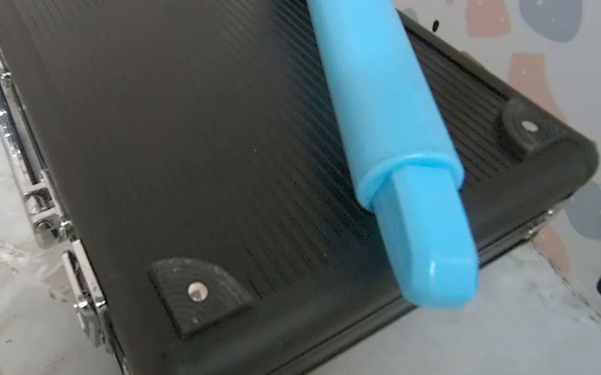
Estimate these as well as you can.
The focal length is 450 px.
**What distance separates the black case @ (193, 120) from the blue microphone @ (381, 84), in centimetres? Digits only.**
7.1

**Depth reading at the black case @ (193, 120), in centimetres? Digits only.**
18.3

**Next, the distance between the spot at pixel (109, 0) and the spot at pixel (338, 357). Report lengths in centimetres. Digits only.**
20.0

**Distance of the spot at pixel (453, 29) relative to the spot at pixel (161, 50), in centimetres? Digits only.**
21.7

**The spot at pixel (161, 50) and the blue microphone @ (381, 84): which of them is farther from the lens?**
spot at pixel (161, 50)

**From the camera, how far is the spot at pixel (425, 361), in centimetres? Digits only.**
21.3

